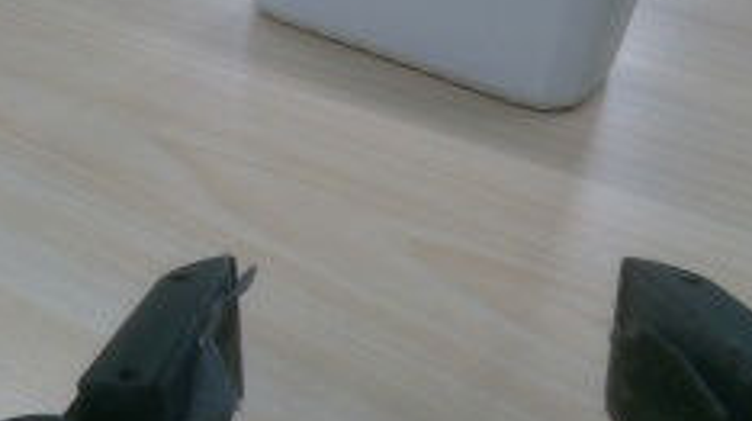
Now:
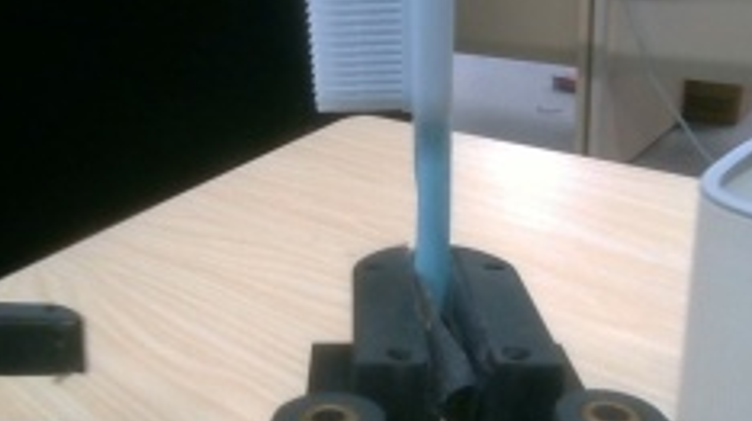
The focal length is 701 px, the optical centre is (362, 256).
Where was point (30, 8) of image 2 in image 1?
out of view
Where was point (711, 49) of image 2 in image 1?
out of view
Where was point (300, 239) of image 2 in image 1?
out of view
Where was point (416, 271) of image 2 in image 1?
moved
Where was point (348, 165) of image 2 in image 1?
out of view
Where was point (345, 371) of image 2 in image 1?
on the gripper
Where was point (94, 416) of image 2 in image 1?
out of view
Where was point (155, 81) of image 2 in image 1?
out of view
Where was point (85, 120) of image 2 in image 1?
out of view
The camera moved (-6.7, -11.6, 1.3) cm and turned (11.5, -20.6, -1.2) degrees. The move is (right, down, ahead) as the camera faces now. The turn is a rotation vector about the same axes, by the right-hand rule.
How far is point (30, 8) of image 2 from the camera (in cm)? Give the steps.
In image 1: out of view, so can't triangulate
Estimated depth ~ 102.0 cm
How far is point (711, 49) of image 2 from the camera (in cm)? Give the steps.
In image 1: out of view, so can't triangulate
Estimated depth ~ 148.3 cm
